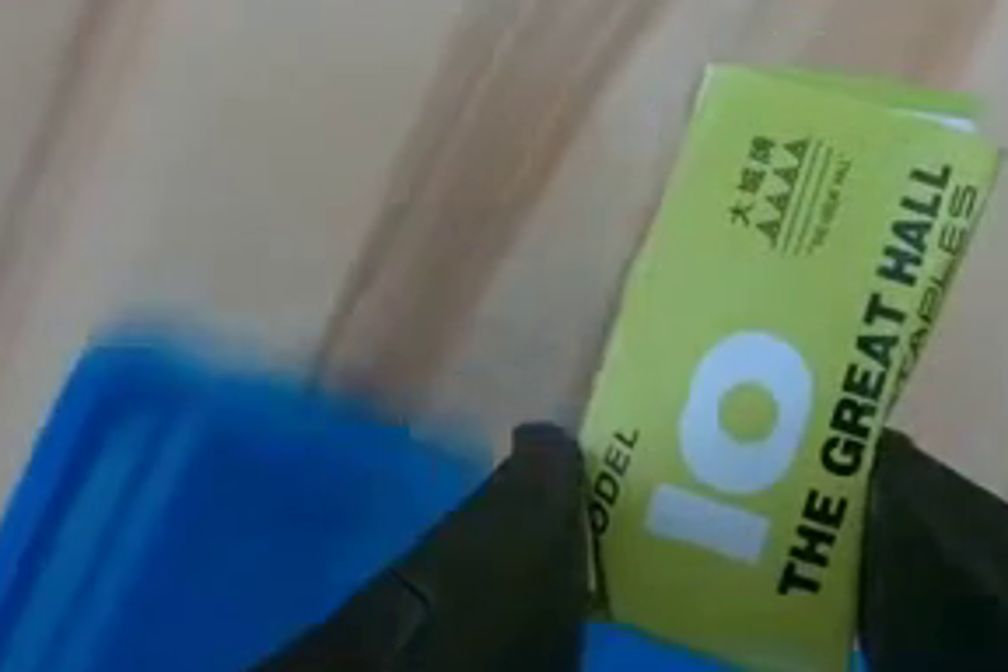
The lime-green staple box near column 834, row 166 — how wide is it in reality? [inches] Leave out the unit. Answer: 1.0
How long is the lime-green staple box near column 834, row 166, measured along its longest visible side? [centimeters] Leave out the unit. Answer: 5.3
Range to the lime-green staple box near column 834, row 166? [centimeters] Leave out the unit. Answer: 10.2
